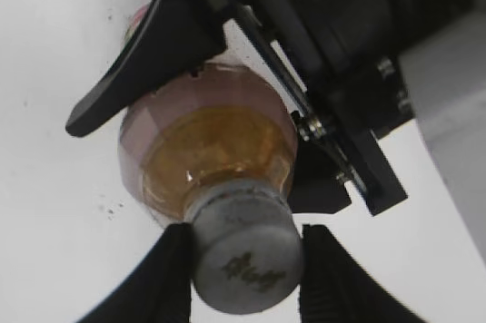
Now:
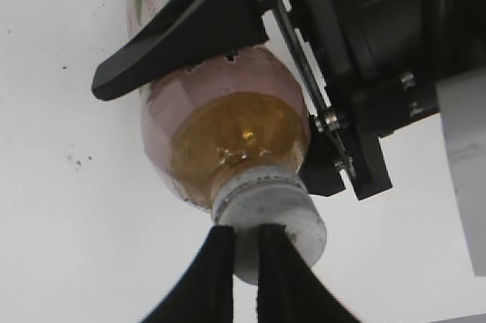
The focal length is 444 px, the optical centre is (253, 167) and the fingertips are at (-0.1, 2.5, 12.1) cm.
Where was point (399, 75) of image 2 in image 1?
[374, 63]
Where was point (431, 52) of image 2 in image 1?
[403, 29]
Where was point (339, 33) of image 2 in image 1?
[300, 31]
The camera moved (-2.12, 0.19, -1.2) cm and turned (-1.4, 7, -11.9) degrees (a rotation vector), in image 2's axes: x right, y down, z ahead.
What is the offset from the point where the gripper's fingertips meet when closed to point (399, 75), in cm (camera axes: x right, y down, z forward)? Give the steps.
Match in image 1: (374, 63)
Lens distortion: small
Without the rotation = (374, 63) rotated by (1.4, -7, 11.9) degrees = (337, 76)
Disparity in x = 337 - 399 = -62 px
Pixels from centre = 337 - 253 = 84 px
Depth = (focal length × move right - pixels from centre × move ahead) / disparity = (444 × (-2.12) - 84 × (-1.2)) / (-62) = (-941.28 - (-100.8)) / (-62) = -840.48 / (-62) = 13.6 cm
Right of the camera = (x - centre x) × depth / focal length = (399 - 253) × 13.6 / 444 = 4.5 cm
Down from the camera = (y - centre y) × depth / focal length = (75 - 167) × 13.6 / 444 = -2.8 cm
Offset = (right, down, depth) - fingertips = (4.5, -2.8, 13.6) - (-0.1, 2.5, 12.1) = (4.6, -5.3, 1.5) cm
Between the fingers? no
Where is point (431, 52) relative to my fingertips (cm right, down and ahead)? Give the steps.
Match in image 1: (403, 29)
Lens distortion: small
Without the rotation = (403, 29) rotated by (1.4, -7, 11.9) degrees = (371, 50)
Disparity in x = 371 - 431 = -60 px
Pixels from centre = 371 - 253 = 118 px
Depth = (focal length × move right - pixels from centre × move ahead) / disparity = (444 × (-2.12) - 118 × (-1.2)) / (-60) = (-941.28 - (-141.6)) / (-60) = -799.68 / (-60) = 13.3 cm
Right of the camera = (x - centre x) × depth / focal length = (431 - 253) × 13.3 / 444 = 5.3 cm
Down from the camera = (y - centre y) × depth / focal length = (52 - 167) × 13.3 / 444 = -3.4 cm
Offset = (right, down, depth) - fingertips = (5.3, -3.4, 13.3) - (-0.1, 2.5, 12.1) = (5.4, -5.9, 1.2) cm
Between the fingers? no
